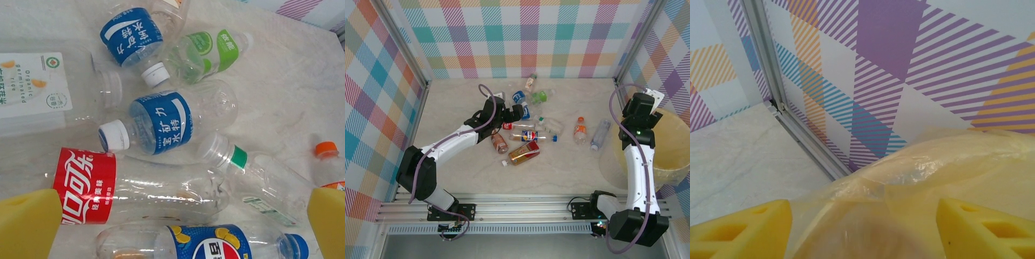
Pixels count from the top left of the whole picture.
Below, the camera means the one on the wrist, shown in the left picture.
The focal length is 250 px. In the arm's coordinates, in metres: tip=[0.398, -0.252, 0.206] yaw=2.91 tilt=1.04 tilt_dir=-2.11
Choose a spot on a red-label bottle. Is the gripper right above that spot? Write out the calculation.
Red-label bottle: at (142, 186)
Where the gripper would land: (103, 226)
Offset right in the image ≈ 0.026 m
Offset up in the image ≈ 0.032 m
Image right, in the arm's axes = (cos(yaw), sin(yaw)) = (cos(2.91), sin(2.91)) = (-0.973, 0.230)
Image up, in the arm's axes = (-sin(yaw), cos(yaw)) = (-0.230, -0.973)
Move = offset right × image right + offset up × image up = 0.026 × (-0.973, 0.230) + 0.032 × (-0.230, -0.973) = (-0.033, -0.025) m
Goal = tip + move = (0.398, -0.252) + (-0.033, -0.025) = (0.365, -0.277) m
Length of the move = √((-0.033)² + (-0.025)²) = 0.041 m
Lined up (within 0.02 m)? 0.041 ≥ 0.02, so no
